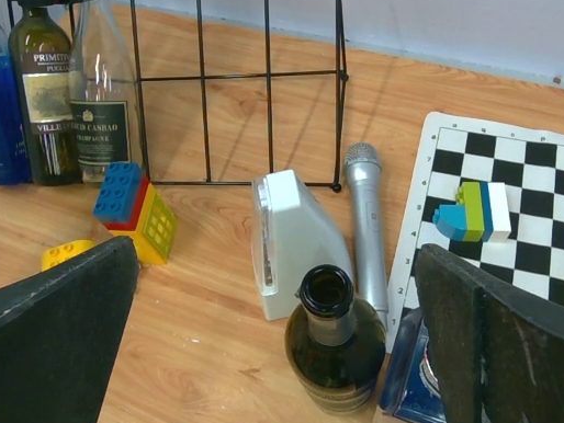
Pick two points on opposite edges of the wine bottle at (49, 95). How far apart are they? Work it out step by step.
Real size ≈ 5.7 cm
Endpoints: (20, 98), (68, 94)
Size in the image = sqrt((68 - 20)^2 + (98 - 94)^2) = 48 px
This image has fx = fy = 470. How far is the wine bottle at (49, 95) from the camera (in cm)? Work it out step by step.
Depth = focal length * real size / size in the image = 470 * 5.7 / 48 = 55.8 cm
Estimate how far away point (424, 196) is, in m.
0.593
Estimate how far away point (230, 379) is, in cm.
50.8
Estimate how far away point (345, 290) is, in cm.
24.4
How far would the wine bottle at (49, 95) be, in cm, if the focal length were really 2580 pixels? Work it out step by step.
Depth = focal length * real size / size in the image = 2580 * 5.7 / 48 = 306.4 cm
